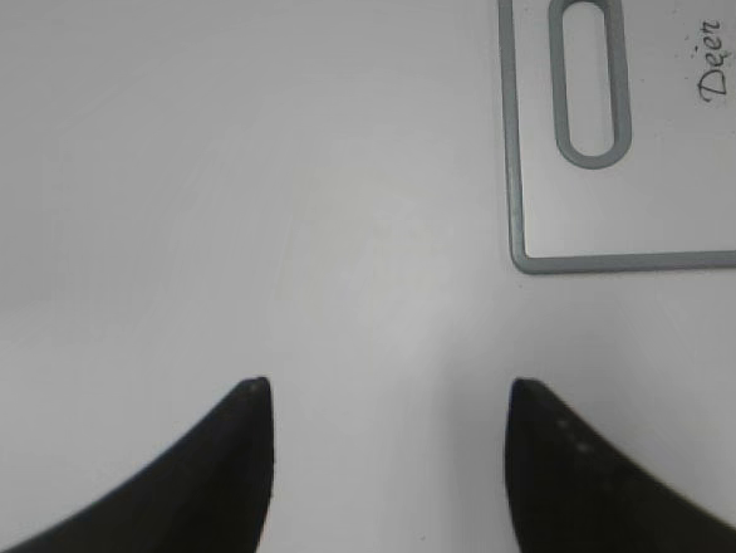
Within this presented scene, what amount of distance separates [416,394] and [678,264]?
0.157m

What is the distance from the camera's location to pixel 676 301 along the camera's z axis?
0.330 meters

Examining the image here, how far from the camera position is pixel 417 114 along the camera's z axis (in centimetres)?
36.6

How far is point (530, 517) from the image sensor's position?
0.104m

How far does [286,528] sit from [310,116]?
242 millimetres

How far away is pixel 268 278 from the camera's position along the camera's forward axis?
14.67 inches

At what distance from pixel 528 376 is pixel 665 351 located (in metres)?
0.072

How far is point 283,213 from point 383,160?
6.9 cm

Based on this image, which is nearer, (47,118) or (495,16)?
(495,16)

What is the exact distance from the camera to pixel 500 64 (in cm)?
35.8

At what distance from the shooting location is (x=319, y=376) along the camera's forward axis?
36.1 centimetres

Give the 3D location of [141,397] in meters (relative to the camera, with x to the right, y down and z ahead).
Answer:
(-0.137, 0.073, 0.379)

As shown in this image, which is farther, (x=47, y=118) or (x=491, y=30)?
(x=47, y=118)

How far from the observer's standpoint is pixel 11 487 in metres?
0.388

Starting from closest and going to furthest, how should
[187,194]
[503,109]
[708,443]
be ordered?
[708,443] < [503,109] < [187,194]

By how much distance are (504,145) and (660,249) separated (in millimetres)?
102

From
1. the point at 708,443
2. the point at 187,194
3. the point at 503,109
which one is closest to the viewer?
the point at 708,443

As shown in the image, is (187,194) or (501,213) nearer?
(501,213)

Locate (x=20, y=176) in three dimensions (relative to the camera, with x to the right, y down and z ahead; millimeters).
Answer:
(-228, -66, 411)

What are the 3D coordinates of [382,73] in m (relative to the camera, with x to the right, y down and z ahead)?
(0.009, -0.123, 0.372)

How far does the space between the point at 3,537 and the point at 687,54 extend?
0.489 m

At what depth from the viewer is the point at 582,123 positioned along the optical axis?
1.135ft

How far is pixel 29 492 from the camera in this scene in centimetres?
38.5
